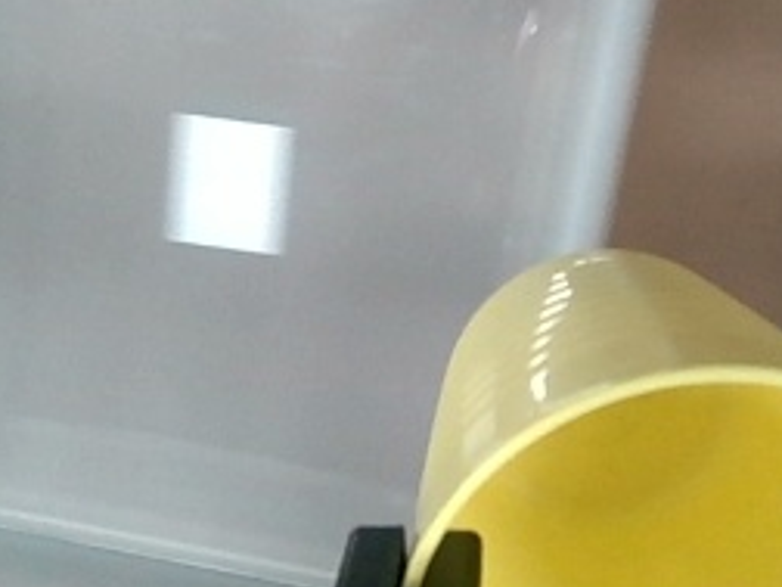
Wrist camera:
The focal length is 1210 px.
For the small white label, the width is 41 millimeters.
